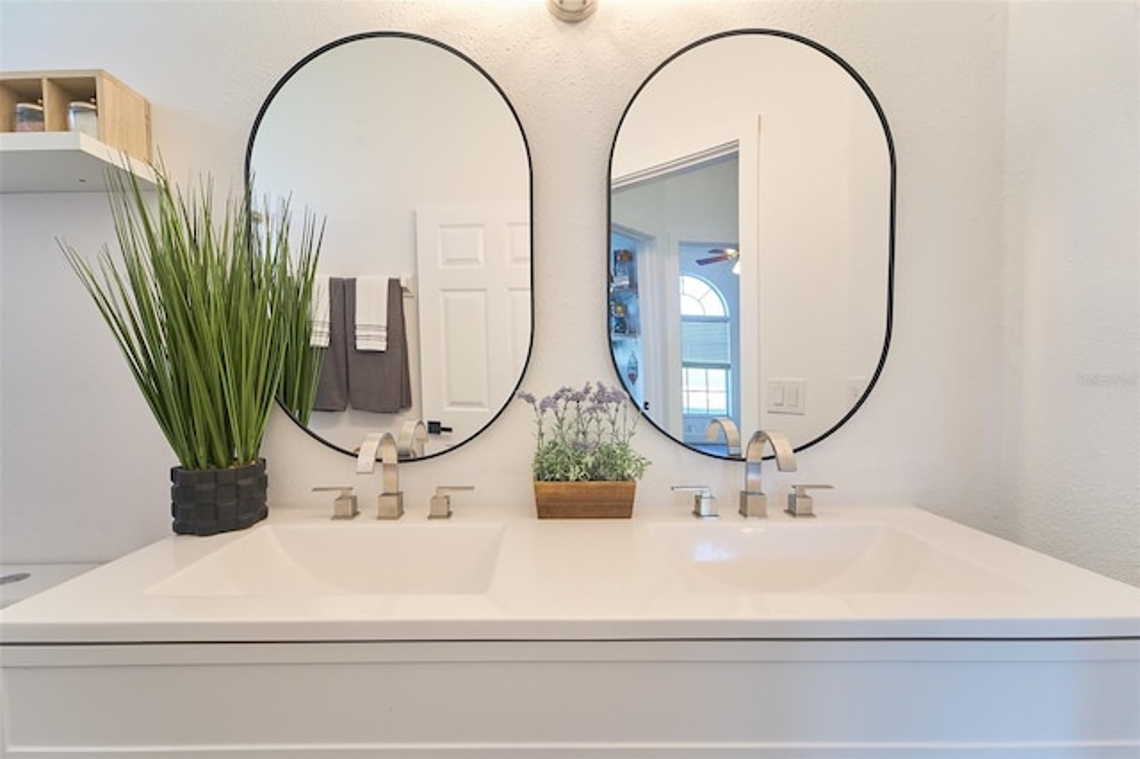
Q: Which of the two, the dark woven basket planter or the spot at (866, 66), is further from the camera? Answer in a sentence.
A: I'd go with the spot at (866, 66).
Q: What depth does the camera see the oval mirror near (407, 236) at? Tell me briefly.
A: 105.3 cm or so.
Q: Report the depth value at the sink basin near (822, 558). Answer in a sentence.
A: The depth is 96.3 cm.
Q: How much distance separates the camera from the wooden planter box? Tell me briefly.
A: About 100.2 cm.
